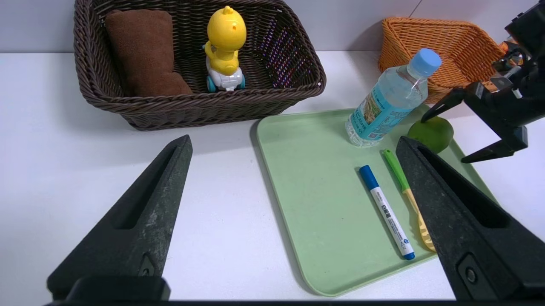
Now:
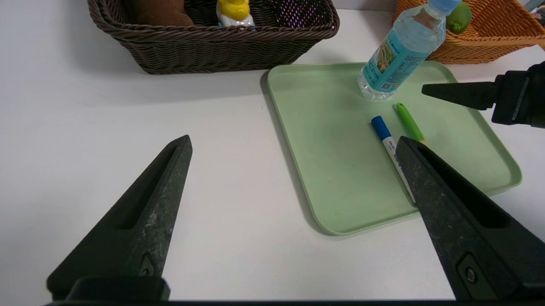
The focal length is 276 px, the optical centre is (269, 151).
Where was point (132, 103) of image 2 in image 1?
[122, 163]
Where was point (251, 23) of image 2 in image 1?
[240, 76]
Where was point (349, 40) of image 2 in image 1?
[337, 85]
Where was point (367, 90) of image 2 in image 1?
[355, 138]
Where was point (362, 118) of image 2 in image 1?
[350, 167]
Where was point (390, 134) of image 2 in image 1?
[377, 184]
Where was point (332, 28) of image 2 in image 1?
[319, 85]
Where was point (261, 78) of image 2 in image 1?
[251, 129]
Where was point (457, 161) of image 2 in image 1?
hidden
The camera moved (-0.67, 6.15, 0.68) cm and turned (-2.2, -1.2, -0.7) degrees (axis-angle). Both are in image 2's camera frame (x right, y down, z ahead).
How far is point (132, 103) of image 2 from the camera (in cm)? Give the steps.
Match in image 1: (122, 163)
Lens distortion: small
With the camera's turn undone = (122, 163) rotated by (2.2, 1.2, 0.7) degrees = (129, 151)
Parallax in y = 151 - 103 = 48 px
Pixels from centre = 151 - 151 = 0 px
Depth = (focal length * move down - pixels from centre * move ahead) / parallax = (276 * 6.15 - 0 * 0.68) / 48 = (1697.4 - 0) / 48 = 1697.4 / 48 = 35.4 cm
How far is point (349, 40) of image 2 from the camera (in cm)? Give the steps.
Match in image 1: (337, 85)
Lens distortion: small
With the camera's turn undone = (337, 85) rotated by (2.2, 1.2, 0.7) degrees = (345, 74)
Parallax in y = 74 - 40 = 34 px
Pixels from centre = 74 - 151 = -77 px
Depth = (focal length * move down - pixels from centre * move ahead) / parallax = (276 * 6.15 - (-77) * 0.68) / 34 = (1697.4 - (-52.36)) / 34 = 1749.76 / 34 = 51.5 cm
